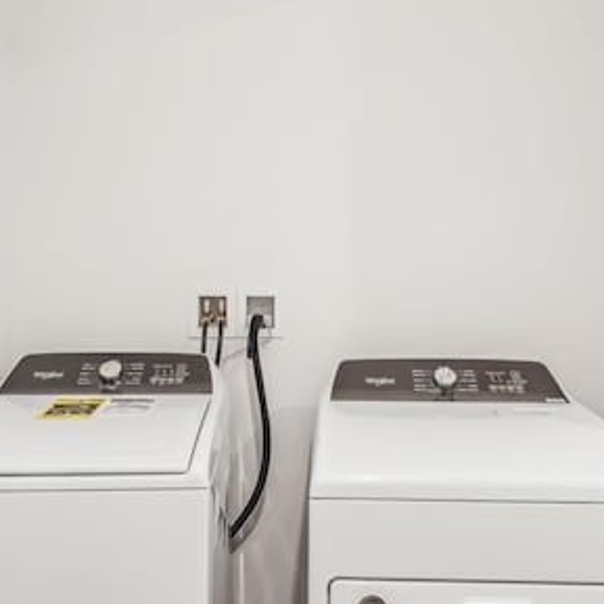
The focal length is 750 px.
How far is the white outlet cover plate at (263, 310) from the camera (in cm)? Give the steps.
Opposite edges: (263, 291), (263, 335)
Actual span ≈ 12.3 cm
Span in pixels = 335 - 291 = 44 px
Depth = focal length × actual span / span in pixels = 750 × 12.3 / 44 = 209.7 cm
